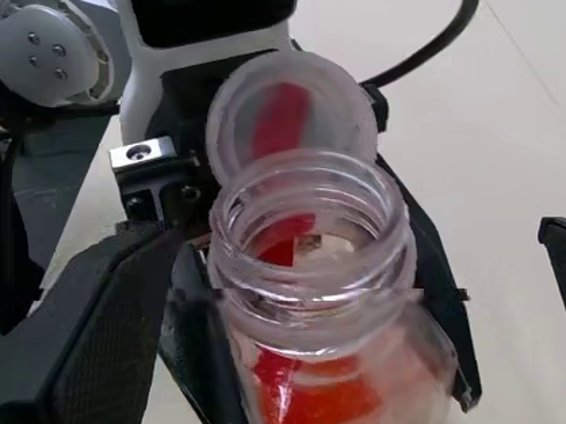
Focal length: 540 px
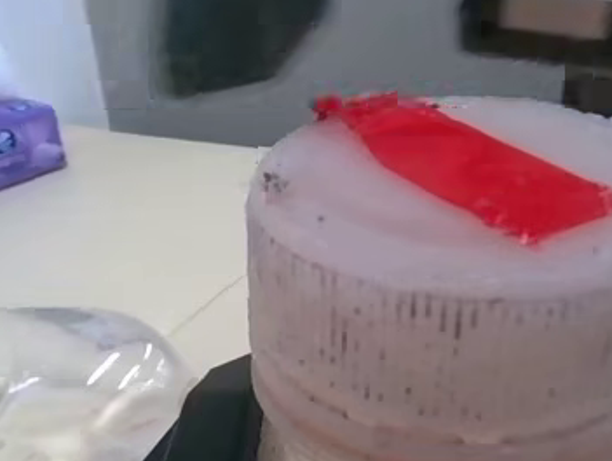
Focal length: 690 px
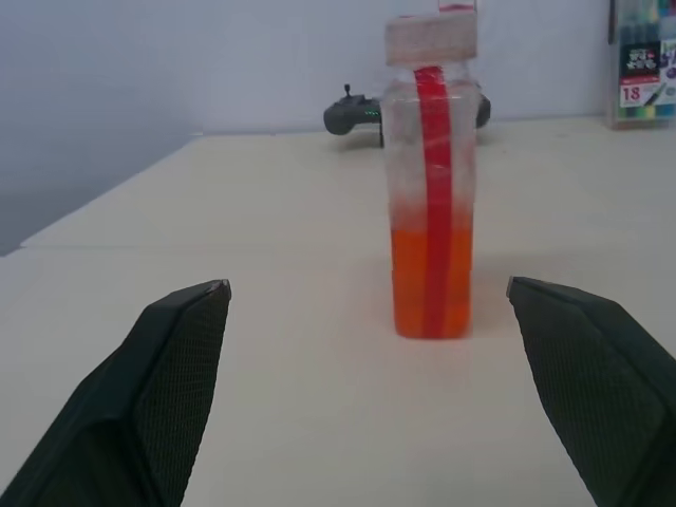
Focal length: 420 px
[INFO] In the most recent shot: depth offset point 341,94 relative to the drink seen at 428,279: 425mm
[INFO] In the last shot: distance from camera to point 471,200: 196mm
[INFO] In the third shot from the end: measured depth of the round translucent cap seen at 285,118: 117mm
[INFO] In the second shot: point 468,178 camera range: 64mm
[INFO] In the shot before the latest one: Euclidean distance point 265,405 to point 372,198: 23mm
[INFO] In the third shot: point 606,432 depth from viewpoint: 67mm
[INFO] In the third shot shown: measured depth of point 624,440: 63mm
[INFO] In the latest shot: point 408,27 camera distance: 167mm
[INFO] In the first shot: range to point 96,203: 376mm
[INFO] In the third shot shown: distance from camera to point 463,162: 184mm
